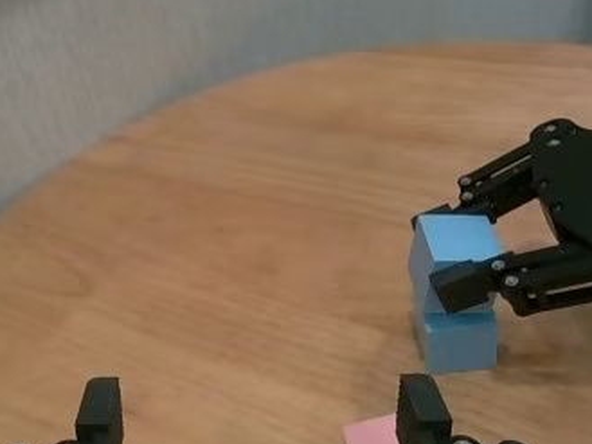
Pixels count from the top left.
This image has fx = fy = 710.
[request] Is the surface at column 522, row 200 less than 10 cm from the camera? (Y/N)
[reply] N.
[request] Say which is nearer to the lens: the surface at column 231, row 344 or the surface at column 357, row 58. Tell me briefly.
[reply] the surface at column 231, row 344
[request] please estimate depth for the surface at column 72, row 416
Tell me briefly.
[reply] 32.7 cm.
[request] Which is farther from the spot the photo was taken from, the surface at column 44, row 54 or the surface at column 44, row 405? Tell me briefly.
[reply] Probably the surface at column 44, row 54.
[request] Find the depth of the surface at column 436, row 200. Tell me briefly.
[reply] Maybe 41.7 cm.
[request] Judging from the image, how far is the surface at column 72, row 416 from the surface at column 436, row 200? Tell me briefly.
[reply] roughly 23.1 cm
